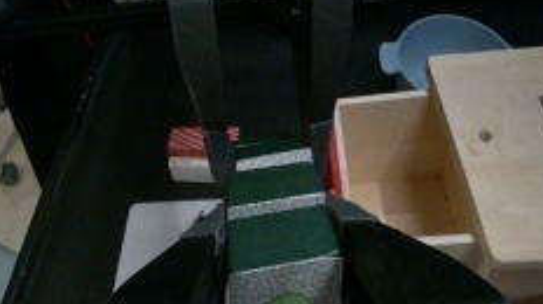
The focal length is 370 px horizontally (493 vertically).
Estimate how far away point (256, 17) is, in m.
0.557
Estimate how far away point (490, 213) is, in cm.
23.7
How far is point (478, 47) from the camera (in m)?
0.421
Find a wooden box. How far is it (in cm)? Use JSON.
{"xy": [466, 167], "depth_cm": 25.7}
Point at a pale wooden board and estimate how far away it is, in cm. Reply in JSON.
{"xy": [511, 178], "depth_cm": 24.8}
